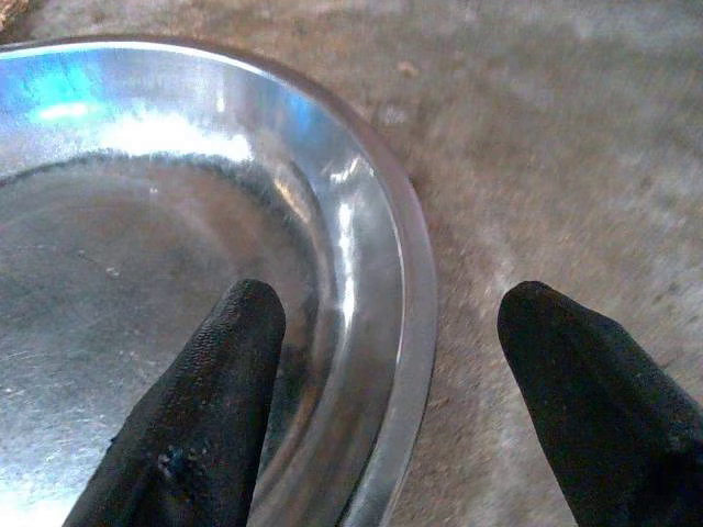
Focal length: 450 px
Judging by eye, the surface at column 123, row 395 is 11 cm from the camera.
The camera is separated from the surface at column 299, row 111 by 13 cm.
The depth of the surface at column 29, row 390 is 11 cm.
Between the surface at column 405, row 403 and the surface at column 116, row 370, the one more in the foreground is the surface at column 405, row 403.
The surface at column 79, row 361 sits 11 cm from the camera.
